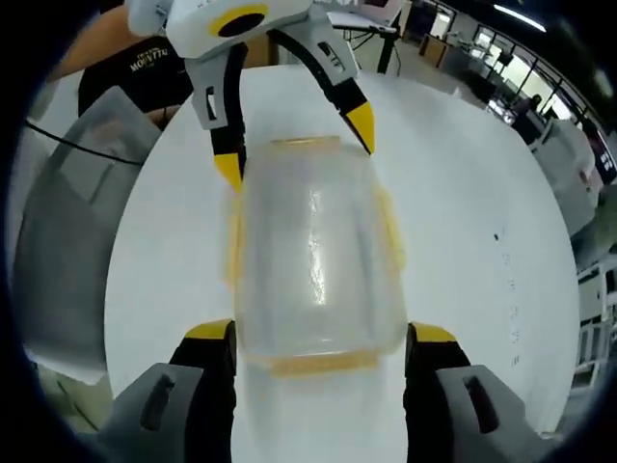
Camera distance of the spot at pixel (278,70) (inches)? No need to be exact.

15 in

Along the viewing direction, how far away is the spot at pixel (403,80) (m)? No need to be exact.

0.43 m

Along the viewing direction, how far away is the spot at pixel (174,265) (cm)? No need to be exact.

19 cm

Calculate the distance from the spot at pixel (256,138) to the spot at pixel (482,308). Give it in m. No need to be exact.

0.40 m

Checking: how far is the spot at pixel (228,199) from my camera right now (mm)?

228 mm

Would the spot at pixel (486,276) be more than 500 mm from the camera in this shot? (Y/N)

N

